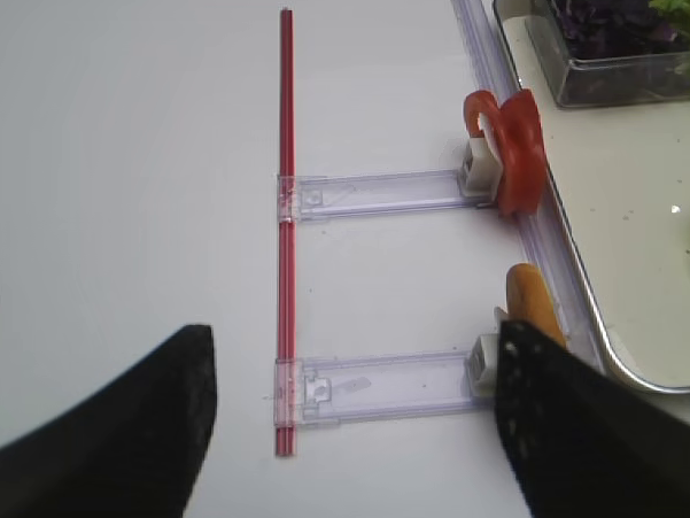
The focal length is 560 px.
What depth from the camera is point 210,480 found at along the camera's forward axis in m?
0.104

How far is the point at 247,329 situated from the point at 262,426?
0.202ft

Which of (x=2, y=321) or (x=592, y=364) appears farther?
(x=2, y=321)

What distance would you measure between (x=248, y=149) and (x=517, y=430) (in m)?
0.369

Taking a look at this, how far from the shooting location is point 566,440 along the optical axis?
0.076m

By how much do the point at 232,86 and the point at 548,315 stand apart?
13.10 inches

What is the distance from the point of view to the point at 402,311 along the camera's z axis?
0.359m

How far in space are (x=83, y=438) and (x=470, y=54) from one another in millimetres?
471

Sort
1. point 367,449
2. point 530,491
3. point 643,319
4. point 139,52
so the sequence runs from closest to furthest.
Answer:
point 530,491 < point 367,449 < point 643,319 < point 139,52

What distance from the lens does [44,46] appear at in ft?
1.666

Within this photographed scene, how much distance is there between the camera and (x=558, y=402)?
0.087 metres

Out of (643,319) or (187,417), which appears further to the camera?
(643,319)

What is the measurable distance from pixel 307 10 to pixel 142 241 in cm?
27.3

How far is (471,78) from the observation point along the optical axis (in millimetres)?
462

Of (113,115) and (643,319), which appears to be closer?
(643,319)

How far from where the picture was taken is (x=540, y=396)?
9.0cm

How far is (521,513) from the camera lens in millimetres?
97

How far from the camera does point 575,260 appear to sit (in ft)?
1.155

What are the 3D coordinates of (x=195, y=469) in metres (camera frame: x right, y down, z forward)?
(-0.025, 0.035, 0.096)

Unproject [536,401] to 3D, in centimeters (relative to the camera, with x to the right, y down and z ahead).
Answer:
(3.1, 2.3, 9.1)

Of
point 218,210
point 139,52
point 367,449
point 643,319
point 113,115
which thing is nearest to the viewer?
point 367,449

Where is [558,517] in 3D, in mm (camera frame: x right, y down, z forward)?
(30, 36, 80)
